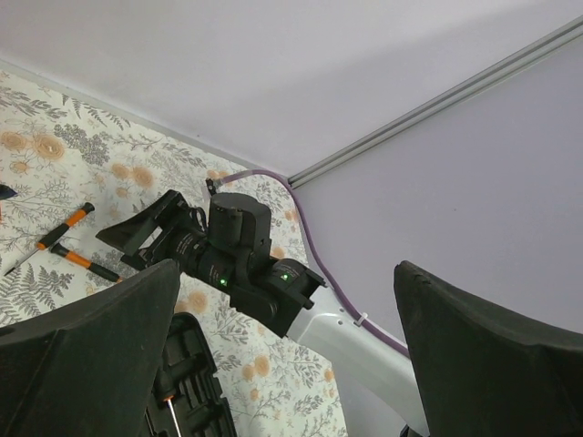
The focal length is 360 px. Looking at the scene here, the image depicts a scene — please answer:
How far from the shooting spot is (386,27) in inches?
24.07

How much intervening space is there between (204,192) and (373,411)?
0.643 m

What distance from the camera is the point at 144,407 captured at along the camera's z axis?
0.115 m

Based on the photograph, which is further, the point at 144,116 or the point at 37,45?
the point at 144,116

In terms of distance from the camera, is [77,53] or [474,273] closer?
[77,53]

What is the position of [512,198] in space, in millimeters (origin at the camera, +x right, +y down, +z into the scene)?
(463, -52, 741)

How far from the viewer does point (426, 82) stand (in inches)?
30.92

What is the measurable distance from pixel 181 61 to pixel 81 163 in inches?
8.93

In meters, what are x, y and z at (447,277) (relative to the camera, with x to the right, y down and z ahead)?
(0.346, 0.121, 0.792)

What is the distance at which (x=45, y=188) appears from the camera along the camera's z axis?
48.1cm

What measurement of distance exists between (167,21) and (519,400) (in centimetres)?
58.8

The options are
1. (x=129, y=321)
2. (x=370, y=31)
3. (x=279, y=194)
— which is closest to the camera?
(x=129, y=321)

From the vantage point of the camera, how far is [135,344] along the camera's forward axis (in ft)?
0.351

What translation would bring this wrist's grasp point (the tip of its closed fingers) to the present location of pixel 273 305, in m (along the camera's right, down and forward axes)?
(-0.017, 0.069, 0.232)

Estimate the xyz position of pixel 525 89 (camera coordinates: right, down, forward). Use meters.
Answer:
(0.501, -0.290, 0.757)

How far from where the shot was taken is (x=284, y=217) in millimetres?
939

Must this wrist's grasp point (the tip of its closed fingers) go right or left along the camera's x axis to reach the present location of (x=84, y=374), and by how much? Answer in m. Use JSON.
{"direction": "left", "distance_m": 0.045}

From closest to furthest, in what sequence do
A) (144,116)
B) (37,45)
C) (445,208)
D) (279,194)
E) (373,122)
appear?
(37,45) → (144,116) → (445,208) → (373,122) → (279,194)

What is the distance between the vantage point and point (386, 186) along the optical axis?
0.909 m

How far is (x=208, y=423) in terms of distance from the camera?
0.515 metres

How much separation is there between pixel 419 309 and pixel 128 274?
505 millimetres

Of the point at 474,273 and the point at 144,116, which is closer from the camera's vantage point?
the point at 144,116

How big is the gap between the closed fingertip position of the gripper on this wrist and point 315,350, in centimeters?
26.2

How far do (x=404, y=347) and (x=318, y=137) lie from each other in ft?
2.054

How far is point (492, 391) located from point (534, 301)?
0.761 meters

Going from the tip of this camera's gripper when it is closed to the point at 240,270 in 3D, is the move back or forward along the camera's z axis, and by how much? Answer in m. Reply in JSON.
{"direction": "forward", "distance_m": 0.253}

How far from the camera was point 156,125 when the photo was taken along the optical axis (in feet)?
2.269
